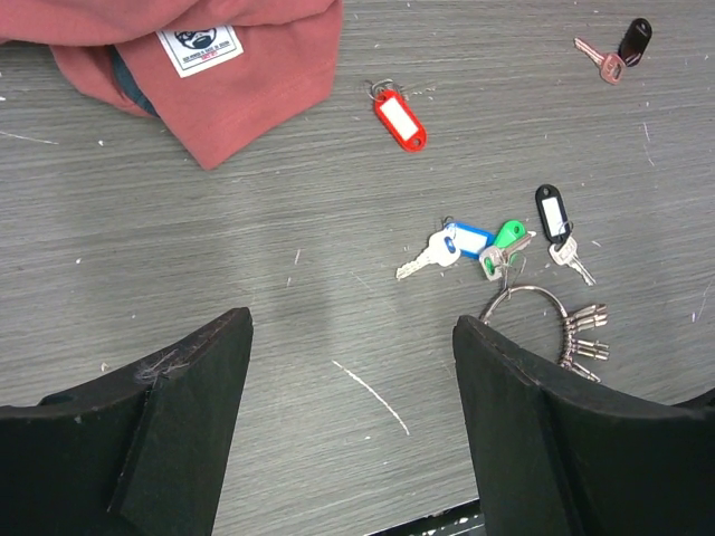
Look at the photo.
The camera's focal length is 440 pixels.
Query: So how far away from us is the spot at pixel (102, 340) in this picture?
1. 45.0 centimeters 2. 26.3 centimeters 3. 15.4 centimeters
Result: 2
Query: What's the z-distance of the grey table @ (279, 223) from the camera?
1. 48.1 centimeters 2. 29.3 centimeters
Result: 2
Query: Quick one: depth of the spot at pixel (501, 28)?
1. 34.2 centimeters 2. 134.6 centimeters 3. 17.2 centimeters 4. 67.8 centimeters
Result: 1
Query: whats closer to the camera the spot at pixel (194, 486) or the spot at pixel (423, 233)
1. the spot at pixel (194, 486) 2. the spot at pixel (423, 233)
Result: 1
